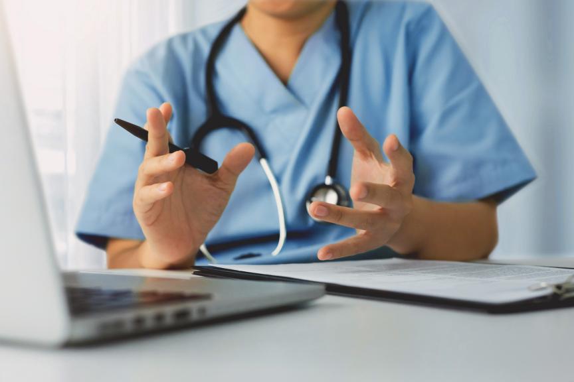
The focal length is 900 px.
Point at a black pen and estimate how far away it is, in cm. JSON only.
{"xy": [189, 152], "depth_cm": 86.7}
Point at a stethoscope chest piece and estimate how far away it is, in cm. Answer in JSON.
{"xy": [328, 195], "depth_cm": 105.0}
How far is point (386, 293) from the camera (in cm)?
65.5
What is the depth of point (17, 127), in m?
0.509
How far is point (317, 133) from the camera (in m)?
1.132
